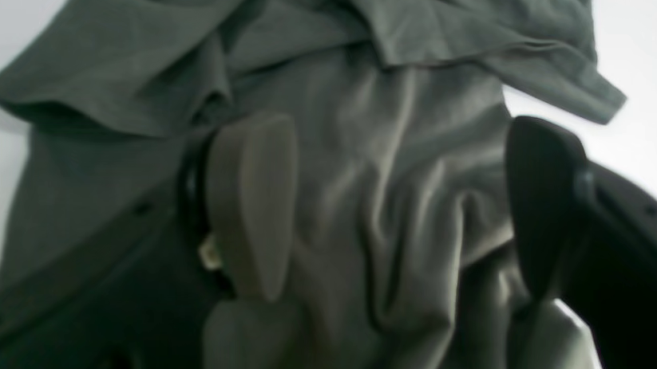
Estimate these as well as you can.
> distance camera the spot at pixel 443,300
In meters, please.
Approx. 0.168 meters
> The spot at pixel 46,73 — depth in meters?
Approx. 0.246 meters
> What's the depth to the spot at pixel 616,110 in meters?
Approx. 0.251 meters
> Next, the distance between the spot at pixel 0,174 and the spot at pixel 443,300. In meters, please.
Approx. 0.244 meters
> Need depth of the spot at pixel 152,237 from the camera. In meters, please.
Approx. 0.076 meters
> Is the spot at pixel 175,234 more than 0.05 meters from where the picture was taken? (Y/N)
Y
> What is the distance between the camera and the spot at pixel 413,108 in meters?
Approx. 0.230 meters
